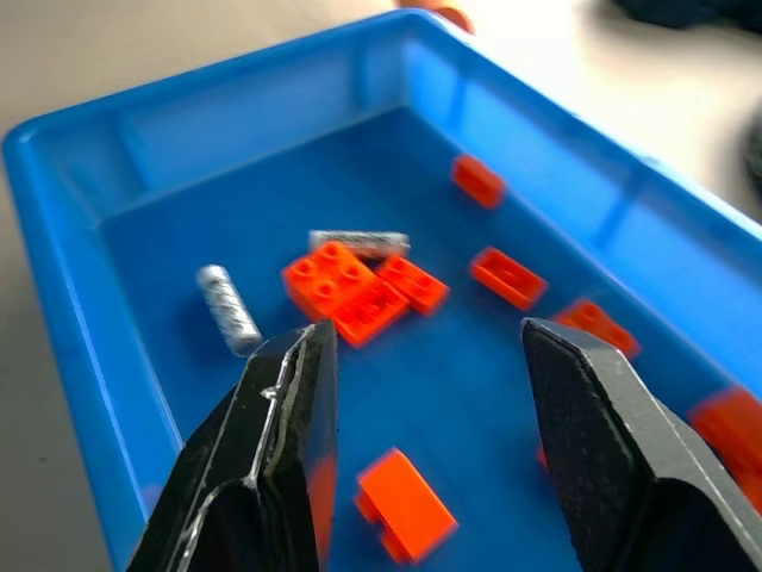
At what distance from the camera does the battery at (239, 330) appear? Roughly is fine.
~20 centimetres
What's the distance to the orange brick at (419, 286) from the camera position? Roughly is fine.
~21 centimetres
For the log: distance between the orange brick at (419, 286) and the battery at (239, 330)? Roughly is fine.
~8 centimetres
